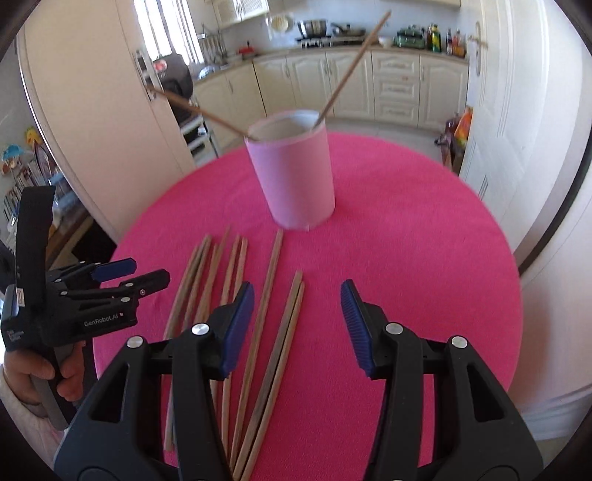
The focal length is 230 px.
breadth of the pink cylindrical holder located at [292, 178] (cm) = 7.4
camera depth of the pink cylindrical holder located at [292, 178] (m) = 0.208
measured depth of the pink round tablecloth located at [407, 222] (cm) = 23.3
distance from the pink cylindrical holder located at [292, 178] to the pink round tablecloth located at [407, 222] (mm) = 135
